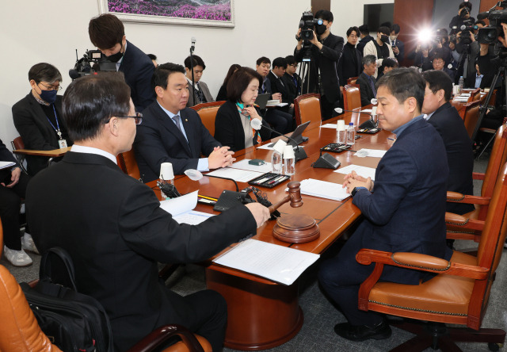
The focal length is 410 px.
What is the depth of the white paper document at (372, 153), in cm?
271.5
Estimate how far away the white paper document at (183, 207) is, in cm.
161.8
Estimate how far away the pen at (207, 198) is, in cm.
188.6
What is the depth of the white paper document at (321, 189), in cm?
198.2
